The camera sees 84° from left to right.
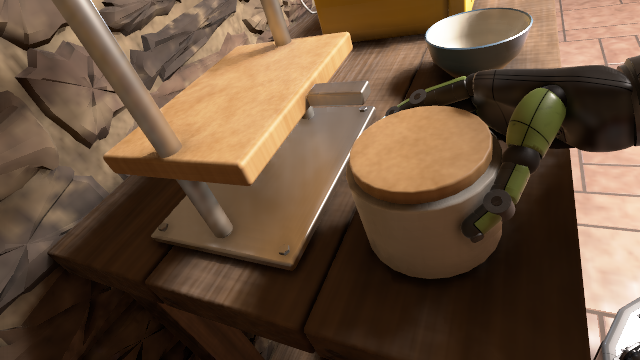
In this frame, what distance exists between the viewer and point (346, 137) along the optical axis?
1.543 ft

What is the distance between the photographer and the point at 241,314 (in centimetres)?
32.8

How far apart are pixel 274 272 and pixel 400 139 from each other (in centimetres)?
17.7

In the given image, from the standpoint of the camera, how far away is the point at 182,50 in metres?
0.66

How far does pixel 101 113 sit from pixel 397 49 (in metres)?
0.51

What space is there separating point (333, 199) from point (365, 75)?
0.30 meters

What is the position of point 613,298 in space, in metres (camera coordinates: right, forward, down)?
(0.844, 1.028, 0.341)

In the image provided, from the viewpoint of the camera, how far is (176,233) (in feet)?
1.36

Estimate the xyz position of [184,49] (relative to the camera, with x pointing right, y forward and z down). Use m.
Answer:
(-0.250, 0.660, -0.241)

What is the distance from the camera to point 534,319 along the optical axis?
0.834ft

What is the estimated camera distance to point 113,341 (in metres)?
0.58

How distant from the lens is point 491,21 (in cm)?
54.4

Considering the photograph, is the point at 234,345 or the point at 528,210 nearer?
the point at 528,210

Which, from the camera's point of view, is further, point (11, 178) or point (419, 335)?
point (11, 178)

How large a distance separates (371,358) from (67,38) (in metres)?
0.56

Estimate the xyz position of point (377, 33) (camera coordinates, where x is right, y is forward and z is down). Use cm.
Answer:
(11.6, 71.8, -29.4)

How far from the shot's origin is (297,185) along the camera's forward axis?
422 millimetres

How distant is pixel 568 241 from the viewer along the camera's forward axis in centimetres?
29.1

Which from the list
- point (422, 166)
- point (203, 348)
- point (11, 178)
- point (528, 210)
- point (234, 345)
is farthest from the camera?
point (234, 345)

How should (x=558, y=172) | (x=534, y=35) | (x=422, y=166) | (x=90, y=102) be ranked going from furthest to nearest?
(x=534, y=35) > (x=90, y=102) > (x=558, y=172) > (x=422, y=166)

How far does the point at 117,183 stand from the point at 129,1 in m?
0.28

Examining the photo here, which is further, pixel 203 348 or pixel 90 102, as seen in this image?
pixel 203 348

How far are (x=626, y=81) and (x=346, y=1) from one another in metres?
0.58
